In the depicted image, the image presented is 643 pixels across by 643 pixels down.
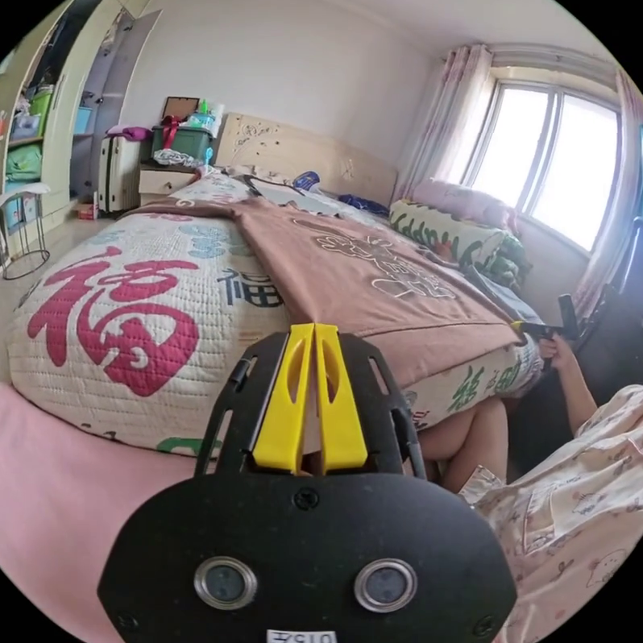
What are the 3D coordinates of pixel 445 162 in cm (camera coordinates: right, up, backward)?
(130.8, 164.5, -181.1)

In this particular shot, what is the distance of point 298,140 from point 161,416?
2.816 meters

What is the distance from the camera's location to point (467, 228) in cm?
121.4

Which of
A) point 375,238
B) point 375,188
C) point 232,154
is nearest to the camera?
point 375,238

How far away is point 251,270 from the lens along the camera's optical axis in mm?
341

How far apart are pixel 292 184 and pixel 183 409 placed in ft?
7.787

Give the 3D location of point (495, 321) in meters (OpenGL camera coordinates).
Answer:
(0.450, -0.001, -0.486)

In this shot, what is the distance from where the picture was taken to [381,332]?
29.0cm

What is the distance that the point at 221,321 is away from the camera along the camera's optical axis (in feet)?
0.765

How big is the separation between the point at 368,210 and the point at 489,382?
2294 millimetres

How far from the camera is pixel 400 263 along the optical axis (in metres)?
0.609

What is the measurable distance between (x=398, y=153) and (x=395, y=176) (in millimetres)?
327

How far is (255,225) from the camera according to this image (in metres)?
0.497

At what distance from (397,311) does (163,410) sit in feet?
1.108

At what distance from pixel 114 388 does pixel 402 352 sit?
329mm

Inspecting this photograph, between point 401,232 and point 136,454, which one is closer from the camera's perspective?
point 136,454

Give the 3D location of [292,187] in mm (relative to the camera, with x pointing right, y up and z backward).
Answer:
(-257, 1238, -1876)

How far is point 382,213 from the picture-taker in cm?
243.4

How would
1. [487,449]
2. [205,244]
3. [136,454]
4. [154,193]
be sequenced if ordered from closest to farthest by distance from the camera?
[136,454] < [205,244] < [487,449] < [154,193]

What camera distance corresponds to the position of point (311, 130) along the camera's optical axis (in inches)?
79.88

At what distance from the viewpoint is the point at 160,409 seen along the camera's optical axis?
17.4 cm

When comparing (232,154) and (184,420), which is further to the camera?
(232,154)

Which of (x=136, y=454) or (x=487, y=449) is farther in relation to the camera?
(x=487, y=449)
